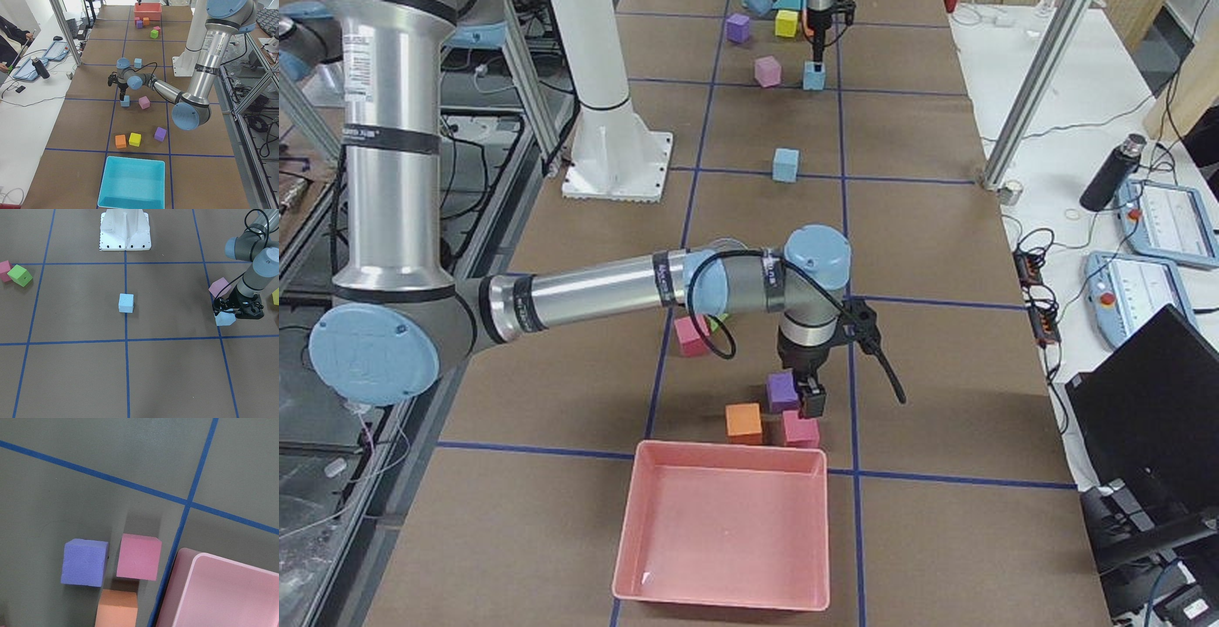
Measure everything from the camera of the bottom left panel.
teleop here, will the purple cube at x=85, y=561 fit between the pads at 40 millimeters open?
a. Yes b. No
b
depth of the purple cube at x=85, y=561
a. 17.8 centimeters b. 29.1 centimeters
b
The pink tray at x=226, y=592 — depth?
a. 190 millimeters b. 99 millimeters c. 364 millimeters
c
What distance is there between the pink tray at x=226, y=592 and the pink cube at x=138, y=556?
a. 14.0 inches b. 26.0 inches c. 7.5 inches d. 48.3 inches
c
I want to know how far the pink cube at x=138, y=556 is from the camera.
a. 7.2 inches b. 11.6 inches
b
